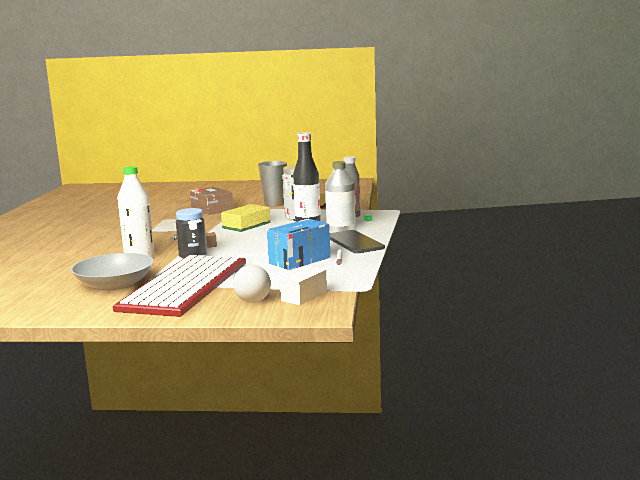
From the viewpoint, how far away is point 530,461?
2296 millimetres

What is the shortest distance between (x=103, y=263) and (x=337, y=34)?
375.3cm

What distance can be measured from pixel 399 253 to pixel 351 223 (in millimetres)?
2672

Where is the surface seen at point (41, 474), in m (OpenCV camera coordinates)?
(-0.855, 0.720, 2.331)

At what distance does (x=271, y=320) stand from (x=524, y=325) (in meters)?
2.284

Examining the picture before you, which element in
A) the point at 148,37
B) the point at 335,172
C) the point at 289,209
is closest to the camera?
the point at 335,172

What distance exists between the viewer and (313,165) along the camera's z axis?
1.744 metres

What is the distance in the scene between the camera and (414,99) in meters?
5.140

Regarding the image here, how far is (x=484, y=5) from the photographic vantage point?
16.511 feet

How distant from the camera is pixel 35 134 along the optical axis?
16.030 feet

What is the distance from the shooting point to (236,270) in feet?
4.967

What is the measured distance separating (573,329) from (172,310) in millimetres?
2388

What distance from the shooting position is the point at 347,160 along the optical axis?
6.149ft

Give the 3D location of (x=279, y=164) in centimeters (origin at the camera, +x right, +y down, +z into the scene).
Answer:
(-11.1, -20.8, 208.6)

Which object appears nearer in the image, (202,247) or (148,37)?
(202,247)

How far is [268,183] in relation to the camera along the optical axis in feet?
6.681

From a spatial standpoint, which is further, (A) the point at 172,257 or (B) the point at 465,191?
(B) the point at 465,191
